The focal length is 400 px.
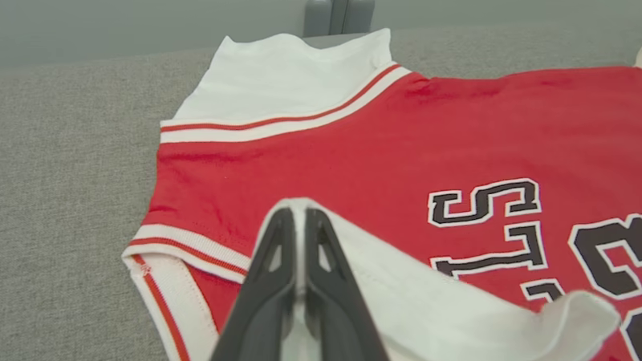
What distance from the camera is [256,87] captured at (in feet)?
0.858

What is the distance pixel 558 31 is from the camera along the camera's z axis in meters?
0.363

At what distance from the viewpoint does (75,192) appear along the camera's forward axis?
0.198 meters

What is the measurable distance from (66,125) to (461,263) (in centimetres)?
24.0

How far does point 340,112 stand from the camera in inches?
9.78

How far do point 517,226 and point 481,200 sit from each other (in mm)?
22

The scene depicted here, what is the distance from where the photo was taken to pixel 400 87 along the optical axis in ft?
0.843

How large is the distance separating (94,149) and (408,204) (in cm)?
18.2

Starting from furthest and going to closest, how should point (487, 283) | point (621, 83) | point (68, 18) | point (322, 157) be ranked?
point (68, 18) > point (621, 83) > point (322, 157) > point (487, 283)

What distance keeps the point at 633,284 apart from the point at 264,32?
54.3 centimetres

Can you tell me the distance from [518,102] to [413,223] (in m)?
0.133

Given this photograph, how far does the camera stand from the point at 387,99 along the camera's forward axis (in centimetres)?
25.5

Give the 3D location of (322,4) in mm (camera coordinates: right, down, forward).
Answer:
(1, -260, 587)

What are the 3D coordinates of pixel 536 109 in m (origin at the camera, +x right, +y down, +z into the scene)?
(0.144, -0.047, 0.274)

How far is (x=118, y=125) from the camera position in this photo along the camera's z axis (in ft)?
0.760

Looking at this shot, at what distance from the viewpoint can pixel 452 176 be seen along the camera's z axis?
22.9 centimetres

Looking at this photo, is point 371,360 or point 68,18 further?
point 68,18

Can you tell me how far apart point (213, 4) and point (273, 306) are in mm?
563

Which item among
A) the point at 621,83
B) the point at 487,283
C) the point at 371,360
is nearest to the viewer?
the point at 371,360

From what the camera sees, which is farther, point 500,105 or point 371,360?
point 500,105

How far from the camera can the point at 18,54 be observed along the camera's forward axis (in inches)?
20.25

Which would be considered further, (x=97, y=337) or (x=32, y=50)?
(x=32, y=50)

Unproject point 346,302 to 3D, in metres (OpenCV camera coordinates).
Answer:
(0.005, 0.023, 0.074)
